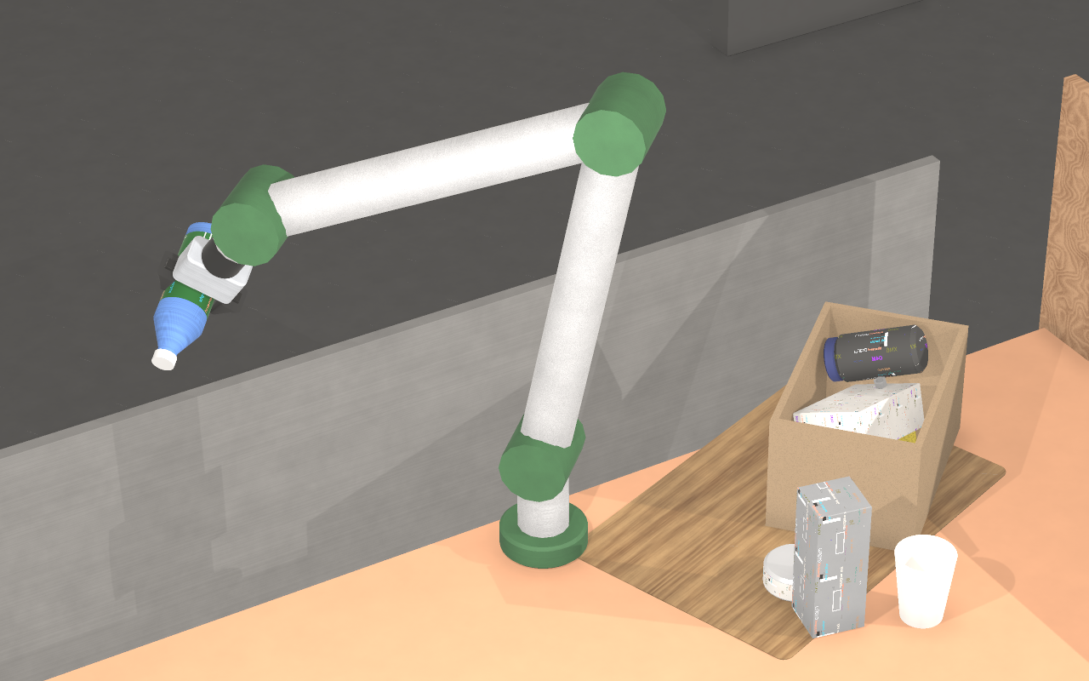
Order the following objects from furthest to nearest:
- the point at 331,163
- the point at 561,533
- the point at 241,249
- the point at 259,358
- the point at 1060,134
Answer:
the point at 331,163, the point at 259,358, the point at 1060,134, the point at 561,533, the point at 241,249

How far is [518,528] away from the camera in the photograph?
147.55 inches

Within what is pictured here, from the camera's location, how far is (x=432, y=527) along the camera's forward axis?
418.5 centimetres

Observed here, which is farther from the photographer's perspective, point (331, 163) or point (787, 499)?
point (331, 163)

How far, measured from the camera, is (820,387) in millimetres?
3966

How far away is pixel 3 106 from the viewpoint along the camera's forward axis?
6.460 meters

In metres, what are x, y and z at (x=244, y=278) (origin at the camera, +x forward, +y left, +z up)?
(3.633, 0.381, 0.078)

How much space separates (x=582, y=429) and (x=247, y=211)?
1.807 feet

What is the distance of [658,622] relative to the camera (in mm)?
3640

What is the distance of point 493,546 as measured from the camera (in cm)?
377.6

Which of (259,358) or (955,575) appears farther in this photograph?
(259,358)

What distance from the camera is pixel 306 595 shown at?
369.4cm

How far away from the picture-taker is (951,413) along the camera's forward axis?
12.717ft

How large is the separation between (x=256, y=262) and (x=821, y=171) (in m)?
2.854

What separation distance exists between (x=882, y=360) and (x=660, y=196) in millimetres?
2270

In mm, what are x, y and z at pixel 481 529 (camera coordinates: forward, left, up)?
(3806, 84, -252)

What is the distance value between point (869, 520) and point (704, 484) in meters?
0.396

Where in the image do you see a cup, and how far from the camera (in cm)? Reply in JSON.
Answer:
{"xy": [924, 578], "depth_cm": 356.6}
